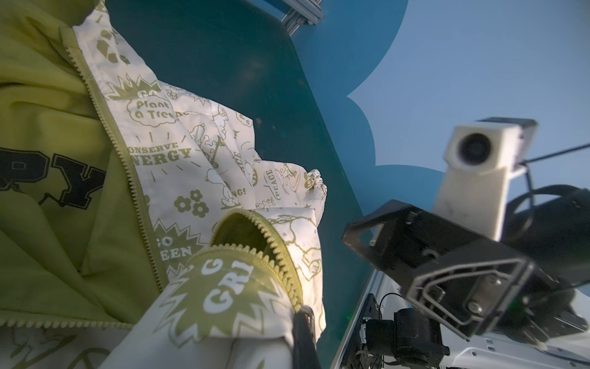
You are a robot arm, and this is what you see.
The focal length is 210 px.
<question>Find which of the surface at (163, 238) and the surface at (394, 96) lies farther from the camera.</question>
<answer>The surface at (394, 96).</answer>
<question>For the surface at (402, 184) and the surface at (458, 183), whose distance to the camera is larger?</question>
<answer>The surface at (402, 184).</answer>
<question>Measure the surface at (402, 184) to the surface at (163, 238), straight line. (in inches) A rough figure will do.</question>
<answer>Approx. 22 inches.</answer>
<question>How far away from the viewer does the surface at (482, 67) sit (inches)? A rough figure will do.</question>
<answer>Approx. 16 inches.</answer>
